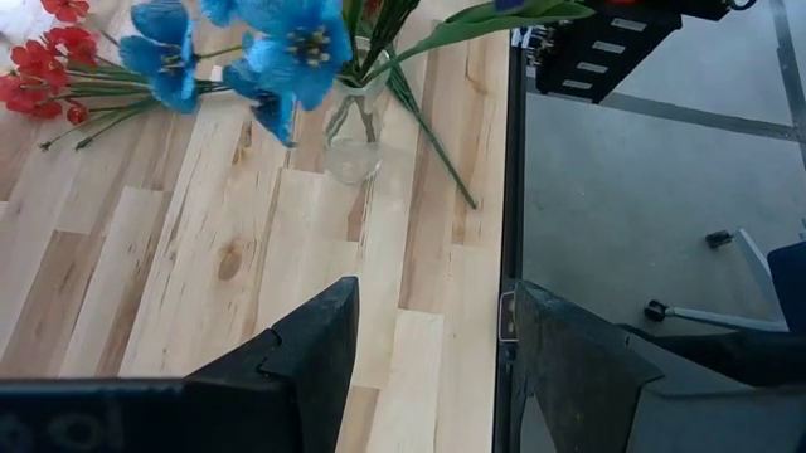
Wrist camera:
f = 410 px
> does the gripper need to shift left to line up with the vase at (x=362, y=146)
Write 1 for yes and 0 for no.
1
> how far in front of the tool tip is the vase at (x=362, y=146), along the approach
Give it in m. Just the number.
0.320
